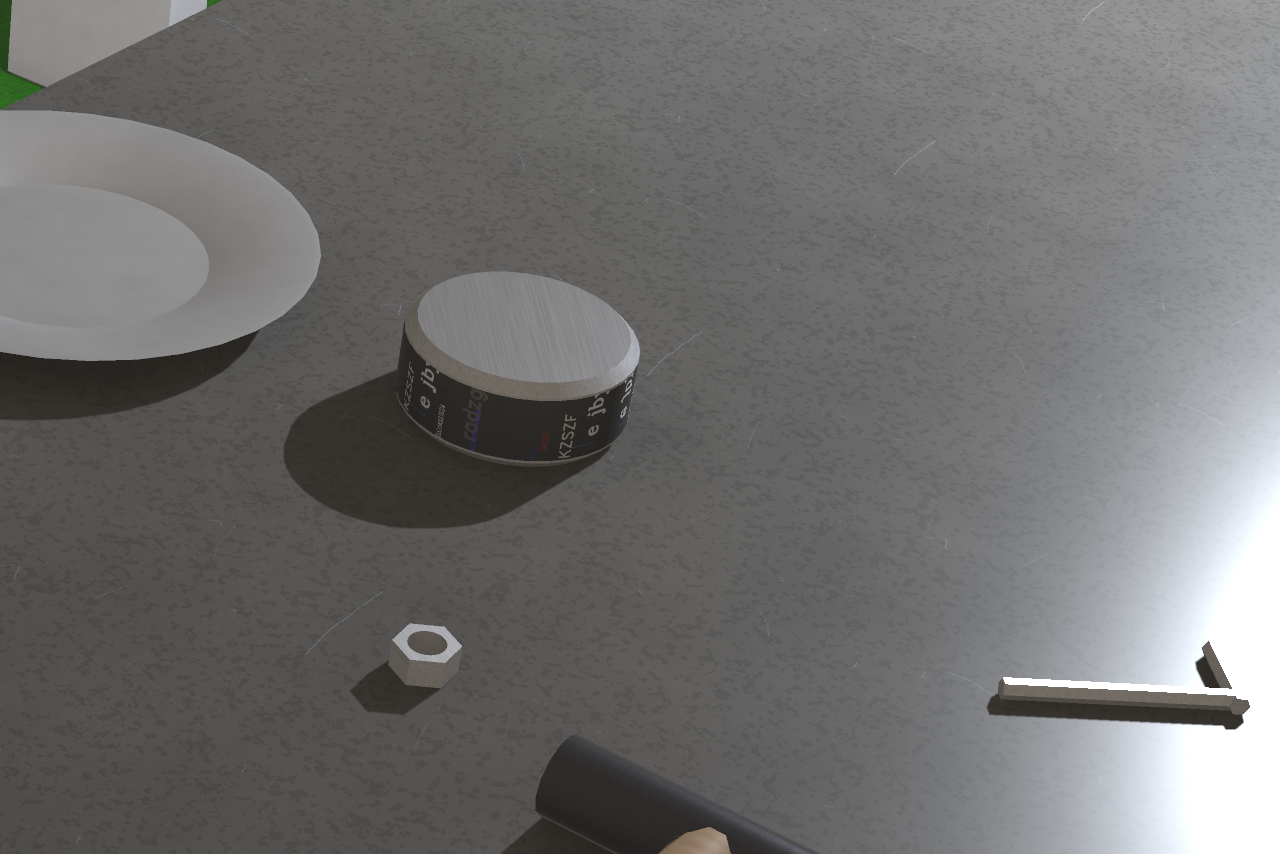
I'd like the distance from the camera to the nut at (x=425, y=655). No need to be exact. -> Estimated at 953 millimetres.
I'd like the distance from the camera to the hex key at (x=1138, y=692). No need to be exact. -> Estimated at 1008 millimetres.
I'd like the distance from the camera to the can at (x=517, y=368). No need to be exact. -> Estimated at 1062 millimetres.
